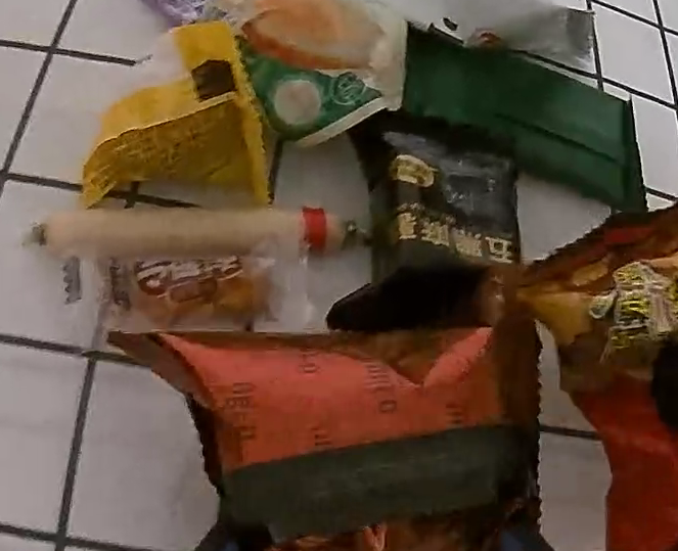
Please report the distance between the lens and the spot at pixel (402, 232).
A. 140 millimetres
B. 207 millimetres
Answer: B.
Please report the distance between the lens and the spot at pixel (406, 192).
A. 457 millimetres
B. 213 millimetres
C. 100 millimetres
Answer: B.
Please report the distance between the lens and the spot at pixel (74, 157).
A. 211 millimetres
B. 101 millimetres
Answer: A.
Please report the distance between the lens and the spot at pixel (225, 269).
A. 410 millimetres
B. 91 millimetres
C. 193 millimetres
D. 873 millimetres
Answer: C.
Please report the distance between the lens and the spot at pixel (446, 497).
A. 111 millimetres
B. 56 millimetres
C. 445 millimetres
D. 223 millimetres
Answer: A.
